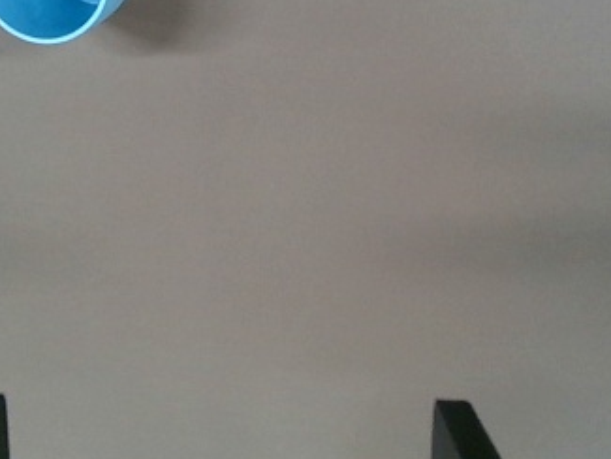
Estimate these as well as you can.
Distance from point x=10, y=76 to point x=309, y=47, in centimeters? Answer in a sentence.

Going straight from point x=309, y=47 to point x=10, y=76 covers 21.8 cm.

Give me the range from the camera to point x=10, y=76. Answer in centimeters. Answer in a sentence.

From the lens, point x=10, y=76 is about 51.1 cm away.

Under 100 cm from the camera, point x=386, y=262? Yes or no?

yes

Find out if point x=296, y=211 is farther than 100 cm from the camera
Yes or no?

no

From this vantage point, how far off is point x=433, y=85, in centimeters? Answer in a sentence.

Point x=433, y=85 has a depth from the camera of 50.9 cm.

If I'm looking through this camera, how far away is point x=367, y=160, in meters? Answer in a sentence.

Looking through the camera, point x=367, y=160 is about 0.529 m away.

